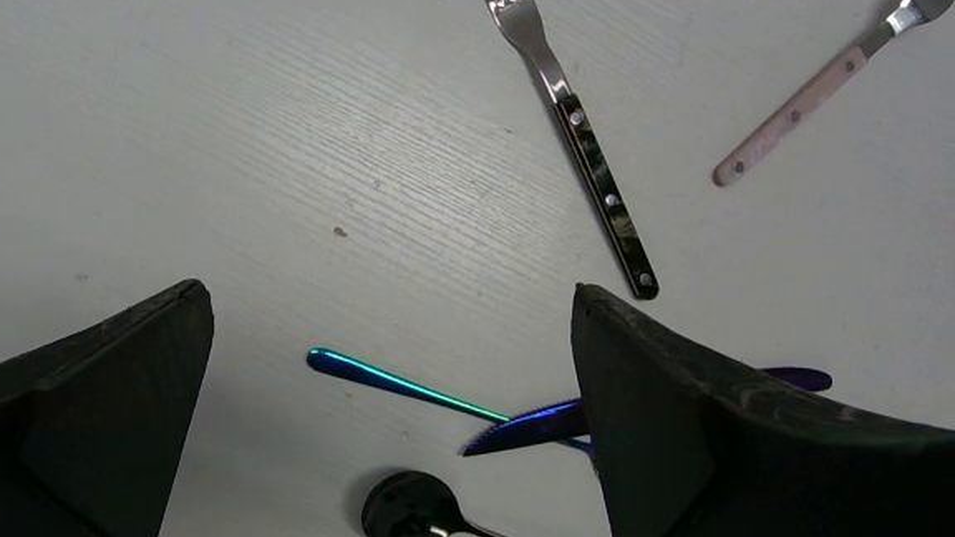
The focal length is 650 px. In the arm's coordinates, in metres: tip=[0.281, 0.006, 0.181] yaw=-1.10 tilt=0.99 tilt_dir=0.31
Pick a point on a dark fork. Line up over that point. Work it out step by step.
Dark fork: at (566, 103)
Spot straight below the gripper: (321, 289)
Error right in the picture ≈ 0.123 m
Error up in the picture ≈ 0.096 m
Picture right, in the arm's axes = (cos(yaw), sin(yaw)) = (cos(-1.10), sin(-1.10)) = (0.454, -0.891)
Picture up, in the arm's axes = (-sin(yaw), cos(yaw)) = (0.891, 0.454)
Move = error right × picture right + error up × picture up = 0.123 × (0.454, -0.891) + 0.096 × (0.891, 0.454) = (0.141, -0.066) m
Target = tip + move = (0.281, 0.006) + (0.141, -0.066) = (0.422, -0.060) m
Distance to move = √(0.141² + (-0.066)²) = 0.156 m
Lined up to begin with (within 0.02 m)? 0.156 ≥ 0.02, so no
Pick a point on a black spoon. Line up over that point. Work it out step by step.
Black spoon: at (403, 511)
Spot straight below the gripper: (321, 289)
Error right in the picture ≈ 0.038 m
Error up in the picture ≈ -0.104 m
Picture right, in the arm's axes = (cos(yaw), sin(yaw)) = (cos(-1.10), sin(-1.10)) = (0.454, -0.891)
Picture up, in the arm's axes = (-sin(yaw), cos(yaw)) = (0.891, 0.454)
Move = error right × picture right + error up × picture up = 0.038 × (0.454, -0.891) + (-0.104) × (0.891, 0.454) = (-0.075, -0.081) m
Target = tip + move = (0.281, 0.006) + (-0.075, -0.081) = (0.206, -0.075) m
Distance to move = √((-0.075)² + (-0.081)²) = 0.110 m
Lined up to begin with (within 0.02 m)? 0.110 ≥ 0.02, so no
